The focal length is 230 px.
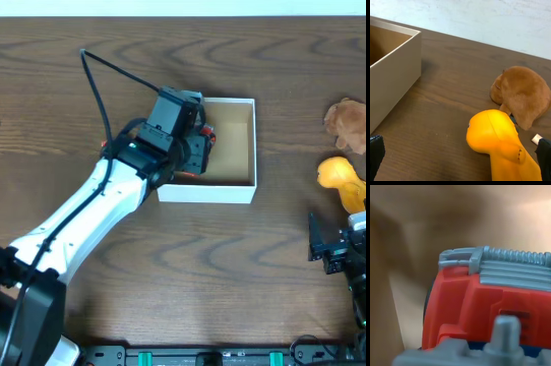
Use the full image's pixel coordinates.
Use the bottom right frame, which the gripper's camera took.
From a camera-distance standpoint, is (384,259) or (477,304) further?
(384,259)

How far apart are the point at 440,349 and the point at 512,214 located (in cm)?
18.2

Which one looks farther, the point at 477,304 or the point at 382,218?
the point at 382,218

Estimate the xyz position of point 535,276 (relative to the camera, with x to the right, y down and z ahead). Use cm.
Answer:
(2.5, 0.0, 7.6)

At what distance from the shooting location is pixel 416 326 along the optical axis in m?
0.20

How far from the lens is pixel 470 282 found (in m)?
0.08

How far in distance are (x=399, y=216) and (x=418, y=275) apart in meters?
0.05

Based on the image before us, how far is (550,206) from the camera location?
8.67 inches

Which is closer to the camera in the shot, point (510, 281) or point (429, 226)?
point (510, 281)

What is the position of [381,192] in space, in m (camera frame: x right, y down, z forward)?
(-0.048, -0.051, 0.154)

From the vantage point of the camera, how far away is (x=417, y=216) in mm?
201

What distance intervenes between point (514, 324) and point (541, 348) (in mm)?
19

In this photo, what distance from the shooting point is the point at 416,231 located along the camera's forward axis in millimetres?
214

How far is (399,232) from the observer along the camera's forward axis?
0.21m

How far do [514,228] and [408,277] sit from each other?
0.10 m

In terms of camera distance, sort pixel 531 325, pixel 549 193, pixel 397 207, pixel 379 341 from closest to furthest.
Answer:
pixel 531 325 < pixel 379 341 < pixel 397 207 < pixel 549 193

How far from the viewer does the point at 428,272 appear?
211 millimetres

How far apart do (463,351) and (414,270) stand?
155mm

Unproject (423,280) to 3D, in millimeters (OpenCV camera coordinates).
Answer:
(-31, 5, 210)

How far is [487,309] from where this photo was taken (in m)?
0.07

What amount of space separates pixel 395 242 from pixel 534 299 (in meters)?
0.17

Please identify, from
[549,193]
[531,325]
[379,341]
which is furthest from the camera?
[549,193]

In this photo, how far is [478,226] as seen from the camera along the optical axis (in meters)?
0.22
